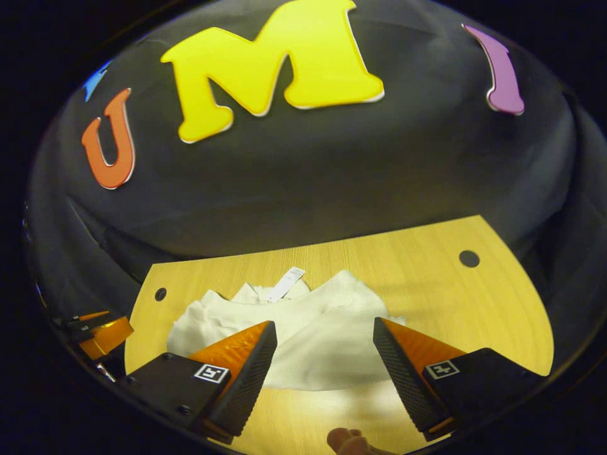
Q: Point x=327, y=363 and point x=415, y=273: which is further from the camera?
A: point x=415, y=273
Q: how far away is point x=418, y=347 from the camera in this shot
Answer in meters. Digits only.
A: 0.081
Q: Point x=371, y=90 or point x=231, y=331, which one's closer?
A: point x=371, y=90
Q: How far from the camera would you say point x=354, y=258 is? Answer in meters. Digits only.
A: 0.463
Q: Tell me the distance from the viewpoint to point x=473, y=144. Answer in meters. Digits only.
A: 0.274
Q: Can you estimate how far point x=418, y=347 is from point x=473, y=144? Answer in meters. Digits only.
A: 0.444
